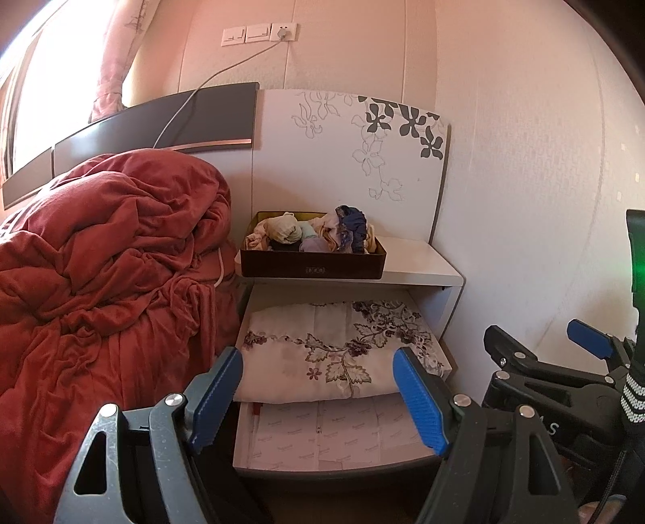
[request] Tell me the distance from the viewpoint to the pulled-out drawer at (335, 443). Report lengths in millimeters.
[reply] 445 millimeters.
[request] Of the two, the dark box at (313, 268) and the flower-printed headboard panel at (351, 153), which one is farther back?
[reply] The flower-printed headboard panel.
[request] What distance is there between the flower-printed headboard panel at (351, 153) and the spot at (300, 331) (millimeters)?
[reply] 474 millimeters.
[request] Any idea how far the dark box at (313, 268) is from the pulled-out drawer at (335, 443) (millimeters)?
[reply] 370 millimeters.
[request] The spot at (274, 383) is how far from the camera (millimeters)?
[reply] 447 millimeters.
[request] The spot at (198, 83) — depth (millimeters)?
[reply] 594 millimeters.
